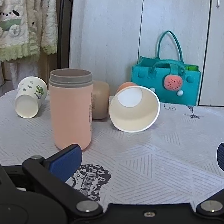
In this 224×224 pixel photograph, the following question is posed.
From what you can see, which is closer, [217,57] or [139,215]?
[139,215]

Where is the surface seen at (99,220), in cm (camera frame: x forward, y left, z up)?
(5.5, 0.5, -3.1)

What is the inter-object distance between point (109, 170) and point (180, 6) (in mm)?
905

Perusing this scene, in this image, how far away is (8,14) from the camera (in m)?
0.652

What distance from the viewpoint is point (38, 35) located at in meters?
0.910

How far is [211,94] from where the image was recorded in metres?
1.021

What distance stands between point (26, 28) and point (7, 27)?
0.079 meters

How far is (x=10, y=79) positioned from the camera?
124.7 centimetres

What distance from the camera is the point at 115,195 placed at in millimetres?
218

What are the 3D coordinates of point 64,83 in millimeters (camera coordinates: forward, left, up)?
(250, 59, 34)

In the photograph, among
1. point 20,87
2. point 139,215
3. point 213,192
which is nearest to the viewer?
point 139,215

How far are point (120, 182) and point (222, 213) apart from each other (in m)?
0.197

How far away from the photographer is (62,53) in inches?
43.04

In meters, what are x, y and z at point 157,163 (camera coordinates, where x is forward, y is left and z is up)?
(0.276, -0.061, -0.071)

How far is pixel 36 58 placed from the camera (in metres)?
0.882

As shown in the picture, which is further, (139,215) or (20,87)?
(20,87)

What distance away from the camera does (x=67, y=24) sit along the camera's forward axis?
3.488 ft

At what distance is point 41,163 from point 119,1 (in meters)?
0.969

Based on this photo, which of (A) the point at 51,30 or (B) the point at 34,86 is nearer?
(B) the point at 34,86

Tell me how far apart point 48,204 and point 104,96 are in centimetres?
32.1

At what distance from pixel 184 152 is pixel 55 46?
0.836 meters

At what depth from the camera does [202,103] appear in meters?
1.041

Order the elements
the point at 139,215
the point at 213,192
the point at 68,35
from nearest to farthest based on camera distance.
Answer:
1. the point at 139,215
2. the point at 213,192
3. the point at 68,35
